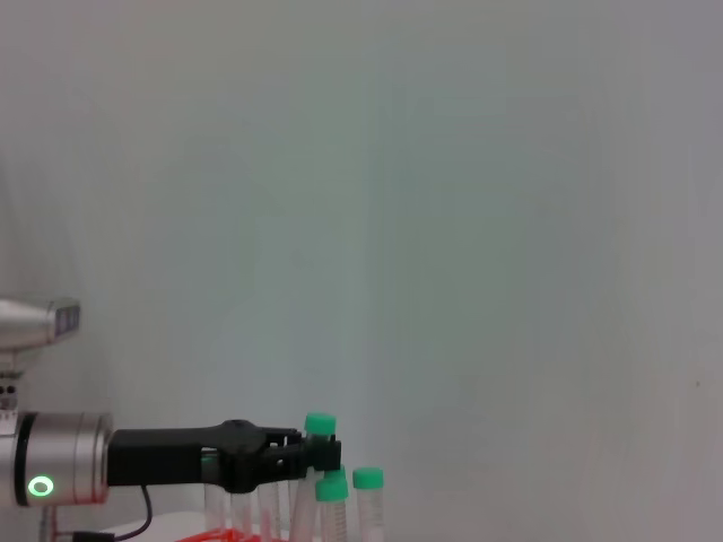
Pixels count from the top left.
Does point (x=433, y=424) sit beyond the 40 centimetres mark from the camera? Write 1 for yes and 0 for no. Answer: 1
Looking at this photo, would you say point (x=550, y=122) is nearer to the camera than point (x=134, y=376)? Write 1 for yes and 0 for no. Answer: 1
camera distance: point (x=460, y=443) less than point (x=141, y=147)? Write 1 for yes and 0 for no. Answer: 1
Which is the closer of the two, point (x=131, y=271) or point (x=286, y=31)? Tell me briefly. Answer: Going with point (x=286, y=31).
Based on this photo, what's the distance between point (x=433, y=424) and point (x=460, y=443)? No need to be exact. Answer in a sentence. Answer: It's about 3 centimetres.
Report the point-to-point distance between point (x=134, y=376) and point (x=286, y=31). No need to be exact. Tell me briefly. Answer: 50 centimetres
